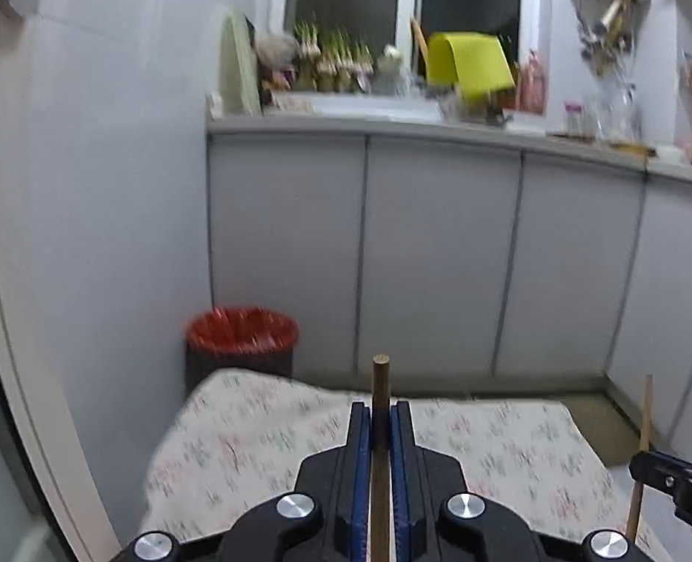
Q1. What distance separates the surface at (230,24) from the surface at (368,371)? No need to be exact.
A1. Approximately 104 cm.

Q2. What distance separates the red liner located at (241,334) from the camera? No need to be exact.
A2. Approximately 111 cm.

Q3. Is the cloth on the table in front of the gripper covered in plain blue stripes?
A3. No, the cloth is white with a small floral pattern.

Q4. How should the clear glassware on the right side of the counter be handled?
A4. Grip it gently and keep it steady, since glass can break if squeezed or knocked over.

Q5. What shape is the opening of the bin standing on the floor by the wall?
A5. The bin's opening is round.

